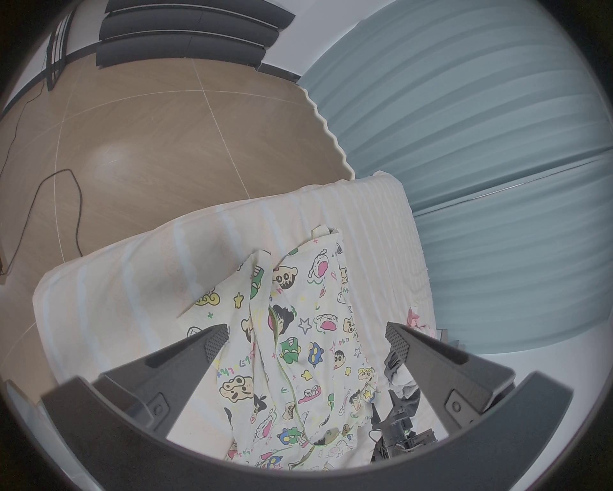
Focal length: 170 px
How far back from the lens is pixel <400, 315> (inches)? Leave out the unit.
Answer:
22.0
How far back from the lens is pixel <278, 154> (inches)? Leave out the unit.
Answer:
36.0
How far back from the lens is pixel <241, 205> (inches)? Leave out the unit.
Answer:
11.1
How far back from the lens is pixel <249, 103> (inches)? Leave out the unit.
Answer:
32.7
